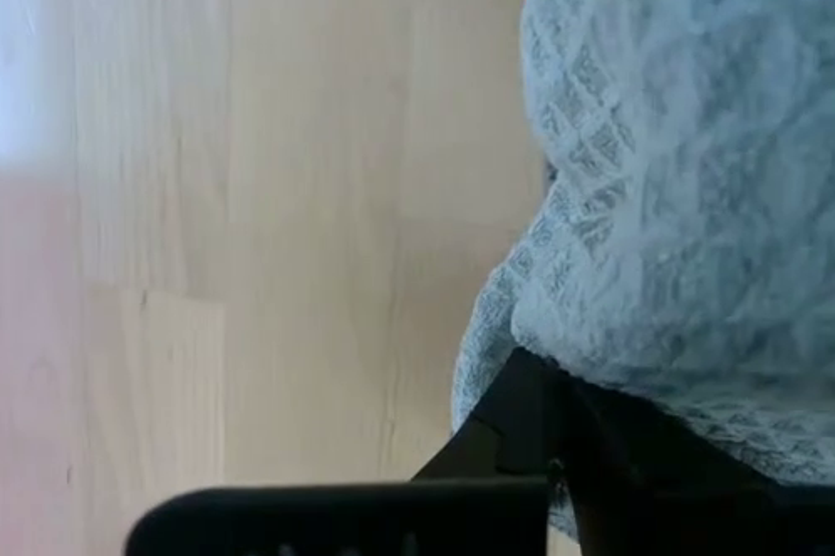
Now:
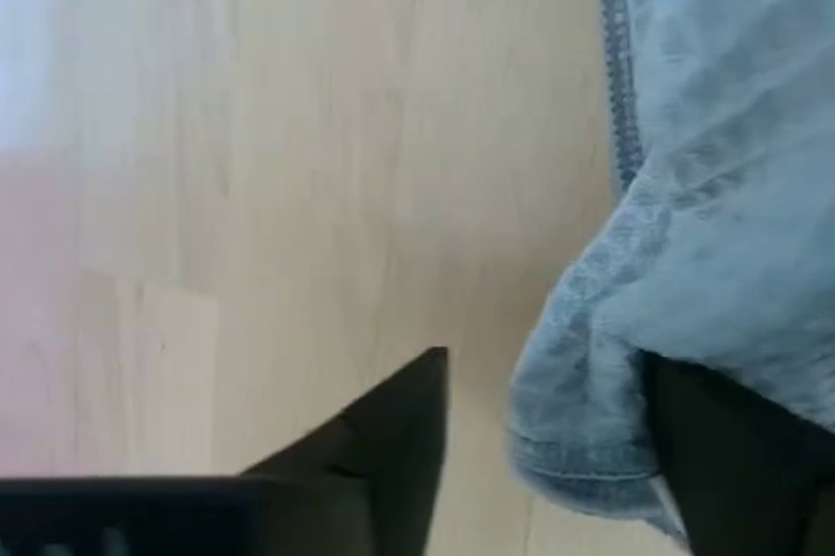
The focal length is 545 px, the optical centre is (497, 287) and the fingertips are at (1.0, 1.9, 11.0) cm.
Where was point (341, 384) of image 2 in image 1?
[353, 388]
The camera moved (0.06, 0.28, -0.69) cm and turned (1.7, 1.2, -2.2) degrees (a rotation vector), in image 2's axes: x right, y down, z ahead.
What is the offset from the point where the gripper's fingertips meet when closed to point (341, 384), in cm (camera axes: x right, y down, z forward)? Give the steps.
In image 1: (353, 388)
Lens distortion: small
Corrected for the turn = (353, 388) rotated by (-1.7, -1.2, 2.2) degrees = (336, 400)
Disparity in y = 400 - 384 = 16 px
Pixels from centre = 400 - 287 = 113 px
Depth = (focal length · move down - pixels from centre · move ahead) / disparity = (545 · 0.28 - 113 · (-0.69)) / 16 = (152.6 - (-77.97)) / 16 = 230.57 / 16 = 14.4 cm
Right of the camera = (x - centre x) · depth / focal length = (341 - 497) · 14.4 / 545 = -4.1 cm
Down from the camera = (y - centre y) · depth / focal length = (384 - 287) · 14.4 / 545 = 2.6 cm
From the fingertips = (right, down, depth) - fingertips = (-4.1, 2.6, 14.4) - (1.0, 1.9, 11.0) = (-5.1, 0.7, 3.4) cm
Between the fingers? no
